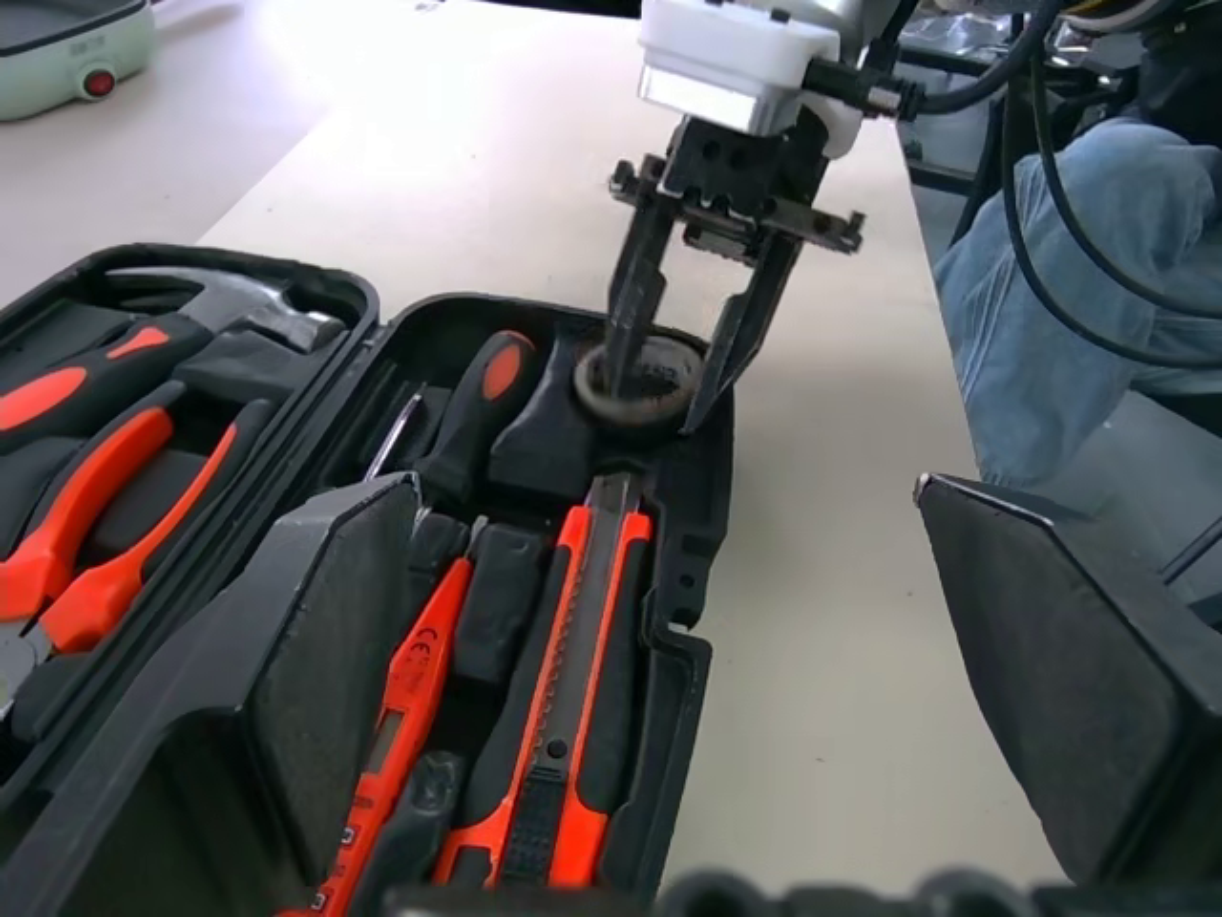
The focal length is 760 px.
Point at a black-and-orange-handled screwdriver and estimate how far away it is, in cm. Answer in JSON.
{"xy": [541, 801], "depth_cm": 18.5}
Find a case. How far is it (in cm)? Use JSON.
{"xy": [270, 698], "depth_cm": 6.1}
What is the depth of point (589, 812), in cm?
18.2
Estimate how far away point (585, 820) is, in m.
0.181
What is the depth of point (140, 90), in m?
0.527
